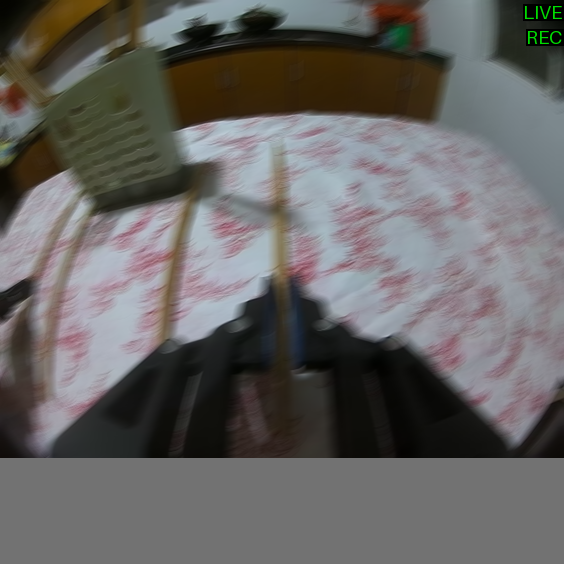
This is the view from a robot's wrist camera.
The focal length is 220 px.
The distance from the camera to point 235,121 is 306 millimeters.
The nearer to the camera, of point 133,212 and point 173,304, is point 173,304.
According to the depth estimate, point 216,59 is 938 millimeters from the camera.
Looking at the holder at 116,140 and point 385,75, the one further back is point 385,75.
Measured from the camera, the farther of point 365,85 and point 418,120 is point 418,120.
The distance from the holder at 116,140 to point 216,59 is 1229 millimeters.
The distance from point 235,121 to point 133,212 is 209 millimeters.
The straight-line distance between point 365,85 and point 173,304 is 1539 millimeters.
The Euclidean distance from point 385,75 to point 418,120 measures 488 millimeters.
